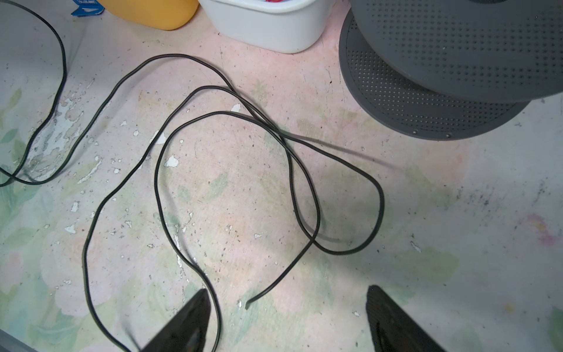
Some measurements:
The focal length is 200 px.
To push the grey spool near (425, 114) off the farther of the photo's left and right edges, which side of it do I poke, left or right?
Right.
Which thirds line could the grey spool reach without crossing the centre of the frame: left or right?
Right.
